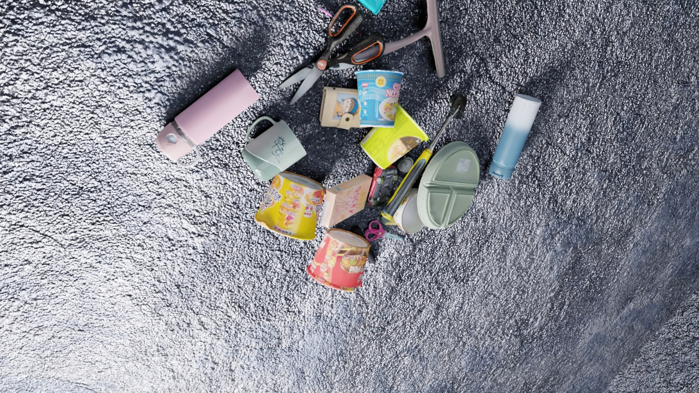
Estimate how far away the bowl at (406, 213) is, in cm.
122.7
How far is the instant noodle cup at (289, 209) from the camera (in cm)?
104.6
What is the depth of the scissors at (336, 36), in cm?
96.4
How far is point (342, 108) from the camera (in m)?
1.039
